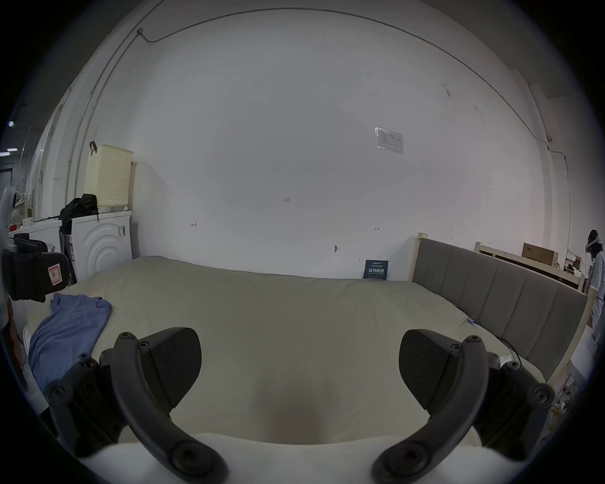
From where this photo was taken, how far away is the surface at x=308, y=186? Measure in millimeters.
1068
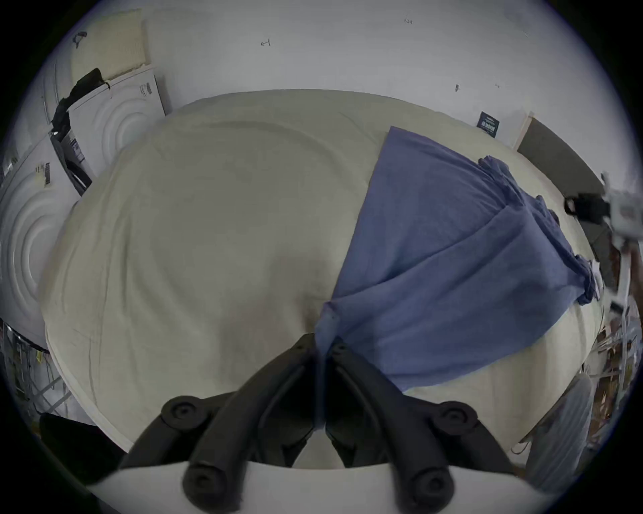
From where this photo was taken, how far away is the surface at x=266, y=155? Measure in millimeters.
230
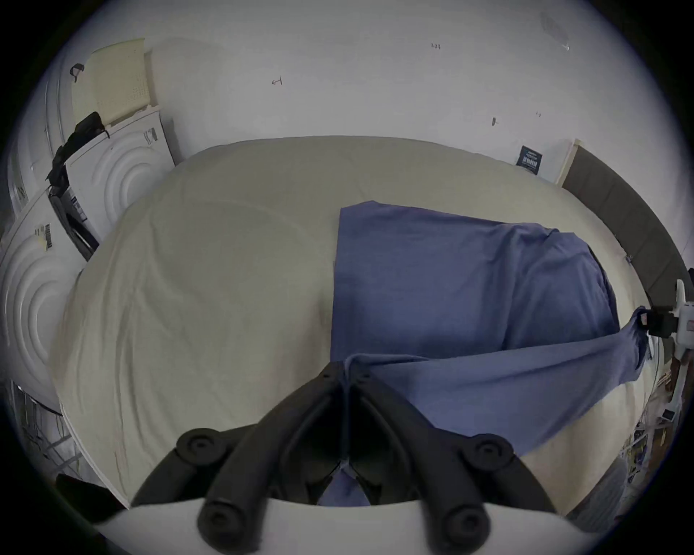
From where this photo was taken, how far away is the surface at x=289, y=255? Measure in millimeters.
247
